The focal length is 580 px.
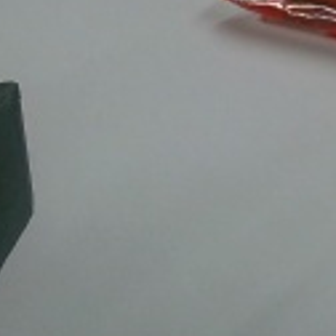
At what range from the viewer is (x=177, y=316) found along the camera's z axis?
0.638 ft

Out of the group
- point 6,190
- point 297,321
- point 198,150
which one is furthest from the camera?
point 198,150

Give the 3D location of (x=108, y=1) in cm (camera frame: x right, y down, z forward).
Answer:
(-3.0, -8.4, 29.3)

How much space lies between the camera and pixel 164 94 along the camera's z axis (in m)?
0.256

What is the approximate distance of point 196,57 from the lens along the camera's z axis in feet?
0.893

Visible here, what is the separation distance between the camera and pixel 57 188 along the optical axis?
0.223 m

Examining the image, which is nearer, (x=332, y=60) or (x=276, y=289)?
(x=276, y=289)

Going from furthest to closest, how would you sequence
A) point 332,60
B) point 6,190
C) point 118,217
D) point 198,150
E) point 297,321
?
point 332,60 → point 198,150 → point 118,217 → point 297,321 → point 6,190

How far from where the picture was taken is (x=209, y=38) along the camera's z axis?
11.05 inches

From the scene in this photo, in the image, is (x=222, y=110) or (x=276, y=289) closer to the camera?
(x=276, y=289)

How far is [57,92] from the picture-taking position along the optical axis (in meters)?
0.253

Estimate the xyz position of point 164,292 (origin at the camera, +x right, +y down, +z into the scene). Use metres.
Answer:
(-0.001, 0.042, 0.200)

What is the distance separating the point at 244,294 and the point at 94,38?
0.468ft

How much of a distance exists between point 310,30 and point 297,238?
11.9 centimetres

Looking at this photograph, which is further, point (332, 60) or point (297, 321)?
point (332, 60)

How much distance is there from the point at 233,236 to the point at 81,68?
0.347 ft

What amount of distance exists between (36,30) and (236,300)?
0.159 meters

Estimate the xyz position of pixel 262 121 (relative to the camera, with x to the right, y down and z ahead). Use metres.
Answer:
(0.042, -0.020, 0.250)

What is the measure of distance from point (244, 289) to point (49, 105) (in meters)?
0.112

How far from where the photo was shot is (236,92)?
0.852 ft

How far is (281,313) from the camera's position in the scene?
196 mm

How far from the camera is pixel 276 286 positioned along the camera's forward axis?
20.3 cm

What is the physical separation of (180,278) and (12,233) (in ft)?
0.380
